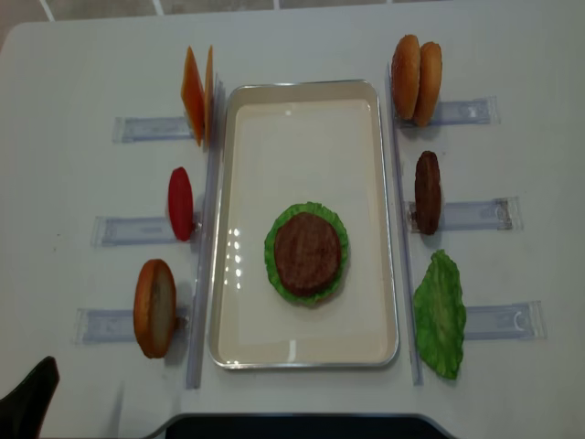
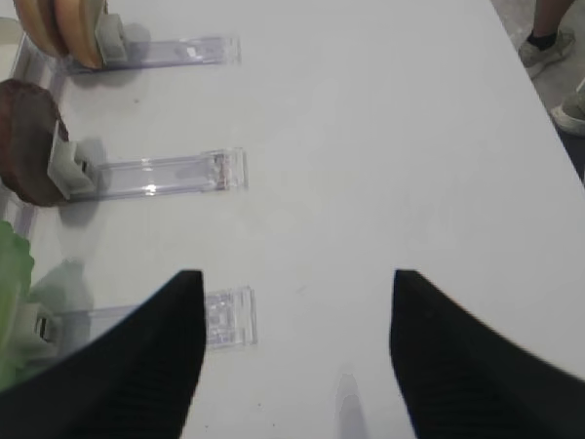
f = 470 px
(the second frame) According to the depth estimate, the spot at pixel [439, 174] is thirty-nine centimetres from the camera.
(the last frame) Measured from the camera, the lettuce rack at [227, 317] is thirty-three centimetres away.
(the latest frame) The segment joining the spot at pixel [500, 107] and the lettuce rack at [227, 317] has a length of thirty-one centimetres.
